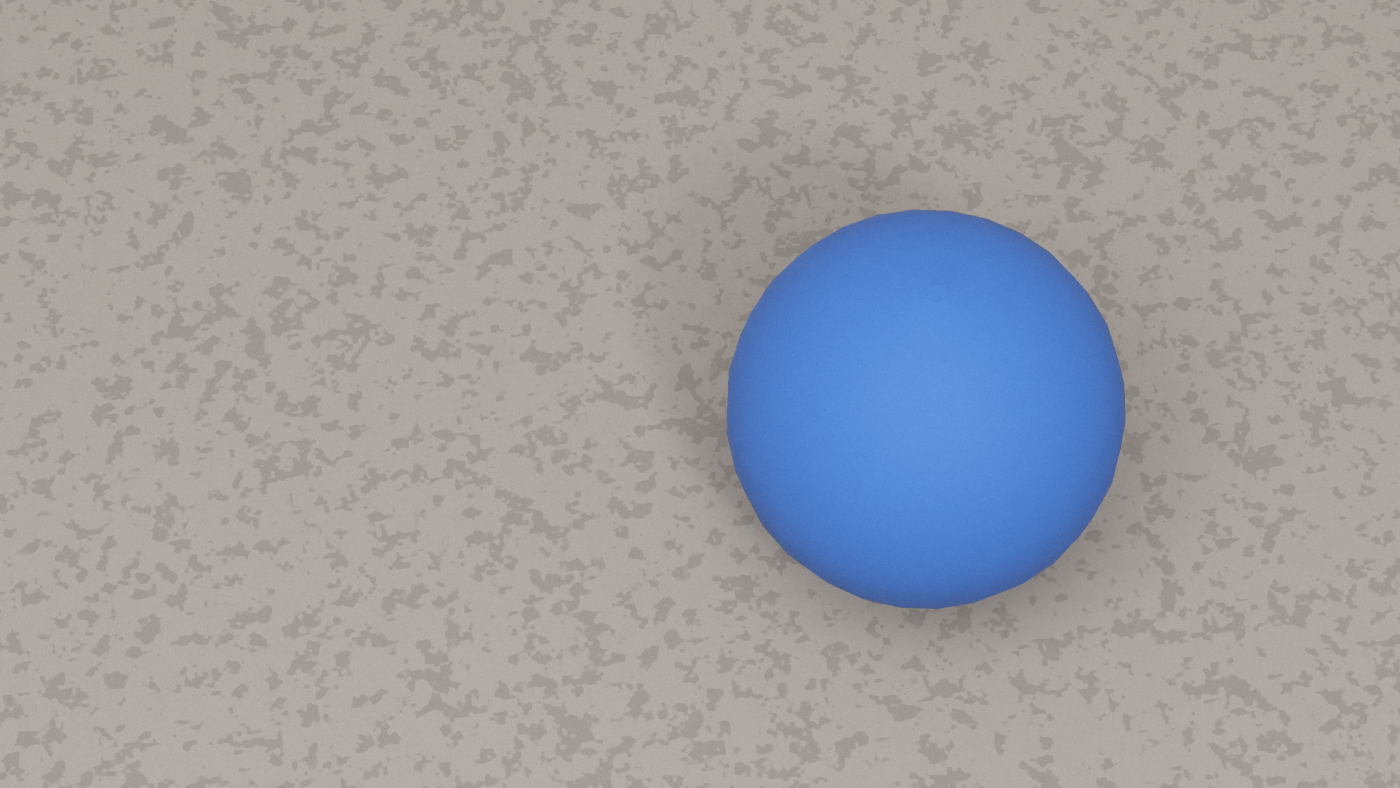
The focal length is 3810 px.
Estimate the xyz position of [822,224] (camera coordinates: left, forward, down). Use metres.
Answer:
(-0.019, 0.596, -0.027)

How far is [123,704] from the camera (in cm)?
54.8

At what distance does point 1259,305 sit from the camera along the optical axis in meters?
0.588

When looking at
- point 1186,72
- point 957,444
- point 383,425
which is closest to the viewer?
point 957,444

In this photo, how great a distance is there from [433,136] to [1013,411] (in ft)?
0.427

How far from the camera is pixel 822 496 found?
52.2 cm

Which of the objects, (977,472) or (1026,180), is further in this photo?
(1026,180)

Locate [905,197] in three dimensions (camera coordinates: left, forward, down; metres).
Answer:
(-0.032, 0.599, -0.031)

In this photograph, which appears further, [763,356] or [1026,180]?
[1026,180]

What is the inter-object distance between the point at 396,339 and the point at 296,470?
2.8cm

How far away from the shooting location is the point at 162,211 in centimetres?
59.7

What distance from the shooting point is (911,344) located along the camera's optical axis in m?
0.516

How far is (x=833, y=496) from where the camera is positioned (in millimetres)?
521

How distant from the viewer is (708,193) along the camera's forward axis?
0.600m

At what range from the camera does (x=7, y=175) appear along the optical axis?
601 mm

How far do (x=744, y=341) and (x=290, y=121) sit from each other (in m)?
0.107

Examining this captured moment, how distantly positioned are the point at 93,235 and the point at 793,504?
0.133 m
